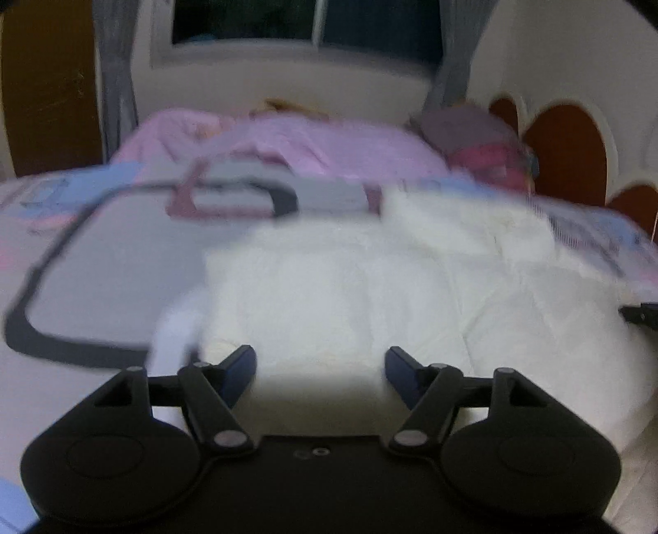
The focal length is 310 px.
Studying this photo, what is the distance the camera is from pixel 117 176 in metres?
0.341

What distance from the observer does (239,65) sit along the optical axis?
4.247 feet

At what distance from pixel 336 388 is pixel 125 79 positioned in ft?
5.817

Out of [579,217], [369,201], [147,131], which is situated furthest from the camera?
[147,131]

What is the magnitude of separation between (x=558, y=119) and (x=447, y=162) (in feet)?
2.360

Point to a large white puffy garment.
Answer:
(370, 288)

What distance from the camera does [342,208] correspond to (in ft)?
1.102

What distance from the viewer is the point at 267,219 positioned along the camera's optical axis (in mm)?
296

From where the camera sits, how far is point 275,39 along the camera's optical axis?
1.265m

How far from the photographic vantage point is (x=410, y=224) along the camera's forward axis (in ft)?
0.873

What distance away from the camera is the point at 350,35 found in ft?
4.255

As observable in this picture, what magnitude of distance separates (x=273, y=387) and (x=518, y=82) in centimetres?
209.1

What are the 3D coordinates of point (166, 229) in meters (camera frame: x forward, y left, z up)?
(0.265, 0.150, 0.046)

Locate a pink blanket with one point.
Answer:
[313, 144]

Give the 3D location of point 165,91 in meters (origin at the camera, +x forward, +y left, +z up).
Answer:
(1.272, 0.856, 1.010)

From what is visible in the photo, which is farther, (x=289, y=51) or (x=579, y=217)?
(x=289, y=51)

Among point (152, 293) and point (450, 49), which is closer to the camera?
point (152, 293)

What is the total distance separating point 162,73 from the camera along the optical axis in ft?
3.946

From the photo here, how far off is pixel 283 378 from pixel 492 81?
215.0cm
